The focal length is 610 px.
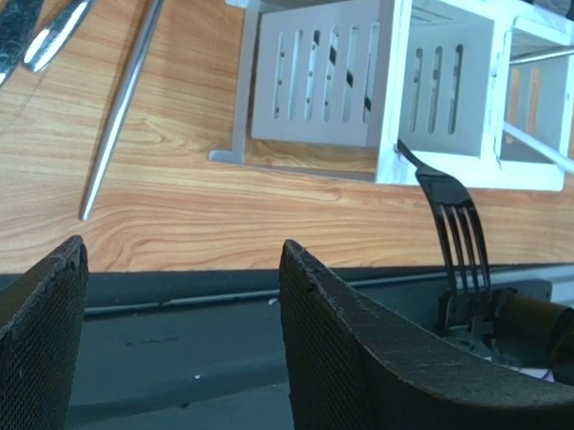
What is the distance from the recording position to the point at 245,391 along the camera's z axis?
17.22 inches

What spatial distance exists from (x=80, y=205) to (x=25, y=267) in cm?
4.5

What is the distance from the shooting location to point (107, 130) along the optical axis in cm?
32.9

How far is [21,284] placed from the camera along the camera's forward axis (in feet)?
0.332

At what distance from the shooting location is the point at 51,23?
0.297m

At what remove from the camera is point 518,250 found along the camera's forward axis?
686 mm

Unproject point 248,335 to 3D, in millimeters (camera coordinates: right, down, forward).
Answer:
(-29, 84, 433)

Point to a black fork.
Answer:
(454, 217)

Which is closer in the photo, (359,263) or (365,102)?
(365,102)

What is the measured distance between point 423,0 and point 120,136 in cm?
17.5

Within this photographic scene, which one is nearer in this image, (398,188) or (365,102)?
(365,102)

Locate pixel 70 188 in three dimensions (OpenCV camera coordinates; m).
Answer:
(-0.120, -0.014, 0.323)

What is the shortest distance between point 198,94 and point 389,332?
30.2cm

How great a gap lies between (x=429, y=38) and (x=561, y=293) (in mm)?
501

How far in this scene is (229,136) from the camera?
394mm

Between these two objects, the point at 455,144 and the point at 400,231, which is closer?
the point at 455,144

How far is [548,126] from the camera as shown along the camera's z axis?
415 millimetres

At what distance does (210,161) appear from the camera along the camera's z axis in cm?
38.6
